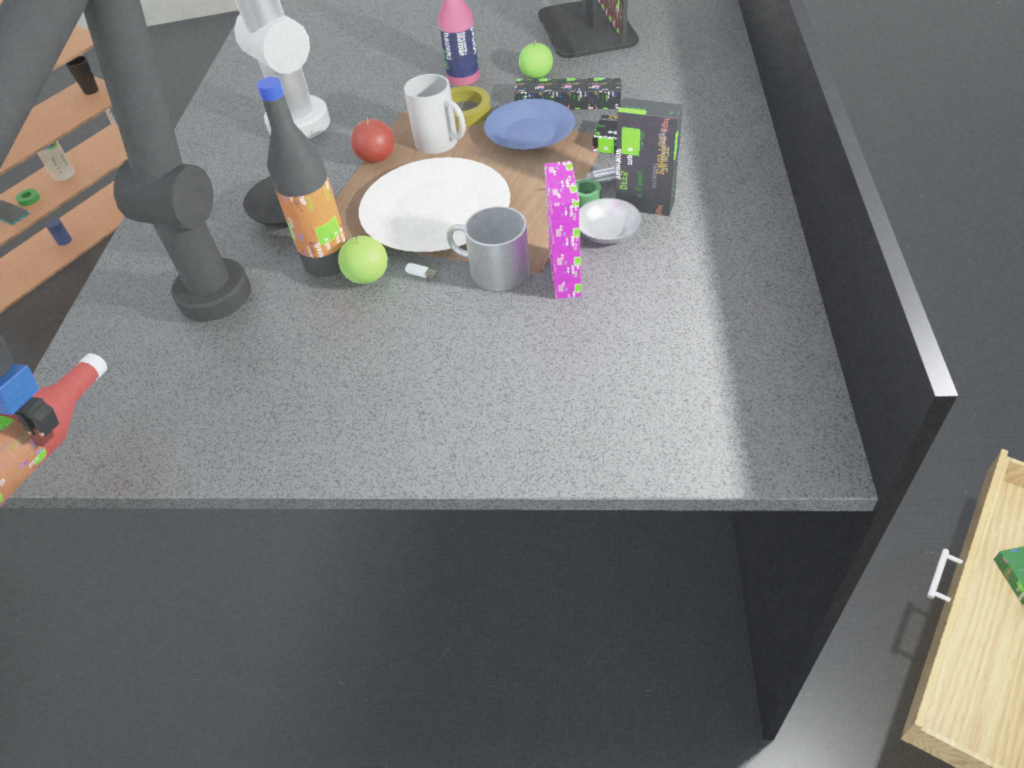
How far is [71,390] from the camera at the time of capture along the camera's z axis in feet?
3.226

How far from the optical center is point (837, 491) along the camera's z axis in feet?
3.042

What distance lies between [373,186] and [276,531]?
37.88 inches

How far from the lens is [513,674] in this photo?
1.671m

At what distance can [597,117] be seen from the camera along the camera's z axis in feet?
4.822

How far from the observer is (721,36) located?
63.96 inches

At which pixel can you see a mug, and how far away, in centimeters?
(495, 259), 114.2 centimeters

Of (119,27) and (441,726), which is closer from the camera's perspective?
(119,27)

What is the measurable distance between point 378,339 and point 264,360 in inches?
6.39

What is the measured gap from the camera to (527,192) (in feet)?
4.386

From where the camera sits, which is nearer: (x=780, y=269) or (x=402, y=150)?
(x=780, y=269)

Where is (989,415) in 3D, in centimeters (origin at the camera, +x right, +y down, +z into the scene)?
(118.0, 7.8, 199.4)

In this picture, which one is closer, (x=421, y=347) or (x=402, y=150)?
(x=421, y=347)

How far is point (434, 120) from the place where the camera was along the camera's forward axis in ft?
4.540

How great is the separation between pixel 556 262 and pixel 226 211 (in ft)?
2.027

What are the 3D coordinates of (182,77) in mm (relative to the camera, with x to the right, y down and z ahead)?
(-1410, -1312, 3452)

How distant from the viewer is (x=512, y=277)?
117.4 centimetres

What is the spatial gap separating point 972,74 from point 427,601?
9.063 feet

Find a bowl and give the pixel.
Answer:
(608, 220)
